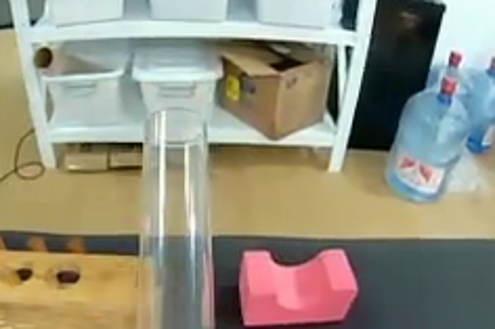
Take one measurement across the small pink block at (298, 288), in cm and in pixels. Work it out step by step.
Real size: about 4.5 cm
Edge pixels: (298, 265), (299, 324)
Size in the image = sqrt((299 - 298)^2 + (324 - 265)^2) = 59 px
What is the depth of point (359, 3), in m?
1.24
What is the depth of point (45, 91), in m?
1.51
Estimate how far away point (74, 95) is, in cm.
151.1
